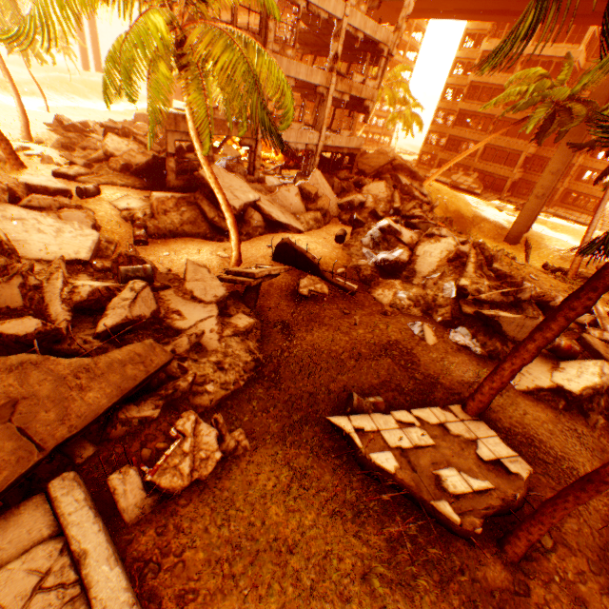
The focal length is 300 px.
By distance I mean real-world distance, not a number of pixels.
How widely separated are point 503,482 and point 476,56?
54347 mm

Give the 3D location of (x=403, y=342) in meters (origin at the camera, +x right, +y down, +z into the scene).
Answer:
(3.31, 1.25, 10.14)

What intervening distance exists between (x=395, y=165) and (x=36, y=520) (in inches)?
1177

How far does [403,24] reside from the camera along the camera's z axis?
1994 cm

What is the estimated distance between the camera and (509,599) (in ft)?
16.1

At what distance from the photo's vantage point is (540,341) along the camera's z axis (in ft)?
19.6

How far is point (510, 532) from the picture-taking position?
536cm

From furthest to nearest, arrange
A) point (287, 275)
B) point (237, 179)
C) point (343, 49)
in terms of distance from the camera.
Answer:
point (343, 49)
point (237, 179)
point (287, 275)

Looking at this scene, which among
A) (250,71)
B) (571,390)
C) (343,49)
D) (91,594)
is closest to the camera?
(91,594)

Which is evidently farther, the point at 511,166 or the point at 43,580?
the point at 511,166

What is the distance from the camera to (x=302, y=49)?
82.1 ft

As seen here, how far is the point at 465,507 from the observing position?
543cm

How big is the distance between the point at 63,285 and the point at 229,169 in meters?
11.5

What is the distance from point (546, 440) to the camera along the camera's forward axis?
25.5 ft

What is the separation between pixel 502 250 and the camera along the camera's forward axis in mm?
15844

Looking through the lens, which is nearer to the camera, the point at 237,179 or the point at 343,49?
the point at 237,179

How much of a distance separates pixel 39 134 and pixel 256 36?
1845cm

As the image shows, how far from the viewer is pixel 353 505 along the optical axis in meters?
5.55

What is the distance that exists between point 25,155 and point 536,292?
2499 cm

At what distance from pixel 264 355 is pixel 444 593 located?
6.11m

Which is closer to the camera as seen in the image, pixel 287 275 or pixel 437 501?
pixel 437 501

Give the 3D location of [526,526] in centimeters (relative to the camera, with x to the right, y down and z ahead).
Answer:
(373, 373, 511)

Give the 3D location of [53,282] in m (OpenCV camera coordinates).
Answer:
(-5.58, -0.50, 6.78)
